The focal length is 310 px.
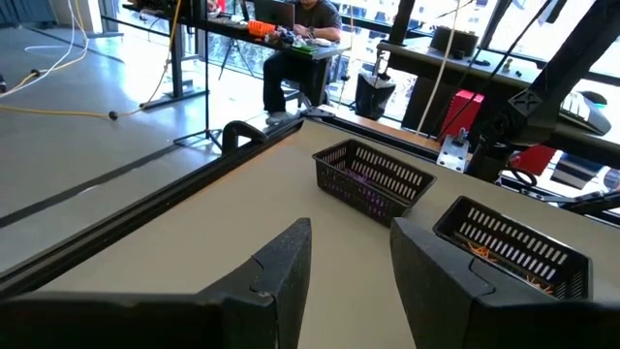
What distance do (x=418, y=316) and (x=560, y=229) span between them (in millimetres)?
543

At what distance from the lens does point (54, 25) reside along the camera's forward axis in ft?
12.265

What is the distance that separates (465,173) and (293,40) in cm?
161.7

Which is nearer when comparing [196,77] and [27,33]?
[196,77]

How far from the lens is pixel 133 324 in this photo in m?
0.037

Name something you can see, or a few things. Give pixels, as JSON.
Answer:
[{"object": "purple-filled basket", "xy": [373, 179]}]

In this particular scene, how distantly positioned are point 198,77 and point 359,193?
3135mm

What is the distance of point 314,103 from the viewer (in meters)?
2.283

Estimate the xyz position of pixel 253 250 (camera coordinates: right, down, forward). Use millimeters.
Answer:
(-66, 82, 349)

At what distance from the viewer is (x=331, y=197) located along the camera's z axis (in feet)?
1.513

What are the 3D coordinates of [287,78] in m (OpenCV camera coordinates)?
(-0.207, -0.800, 2.539)

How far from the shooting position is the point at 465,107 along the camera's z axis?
833 mm

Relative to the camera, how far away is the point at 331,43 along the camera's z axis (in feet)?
7.057

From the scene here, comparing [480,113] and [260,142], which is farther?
[480,113]

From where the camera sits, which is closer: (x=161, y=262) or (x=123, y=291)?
(x=123, y=291)

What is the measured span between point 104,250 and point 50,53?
3944 mm

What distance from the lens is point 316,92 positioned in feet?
7.297

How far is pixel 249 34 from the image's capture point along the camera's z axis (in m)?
1.875
